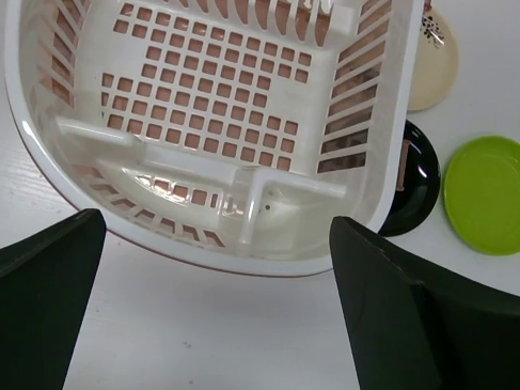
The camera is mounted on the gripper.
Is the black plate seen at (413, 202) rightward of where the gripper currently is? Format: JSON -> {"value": true}
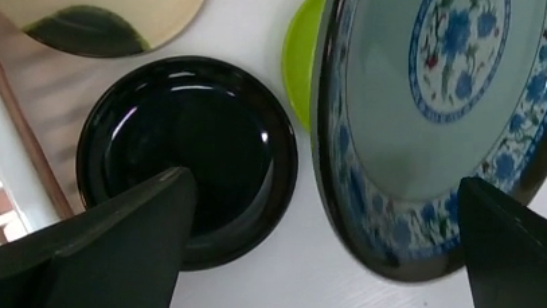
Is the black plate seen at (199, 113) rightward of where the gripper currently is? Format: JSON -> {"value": false}
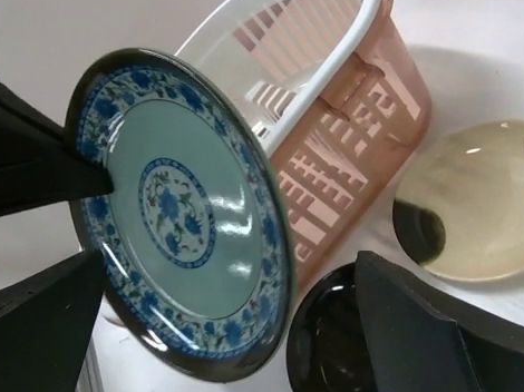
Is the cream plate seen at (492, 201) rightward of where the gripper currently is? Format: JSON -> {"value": true}
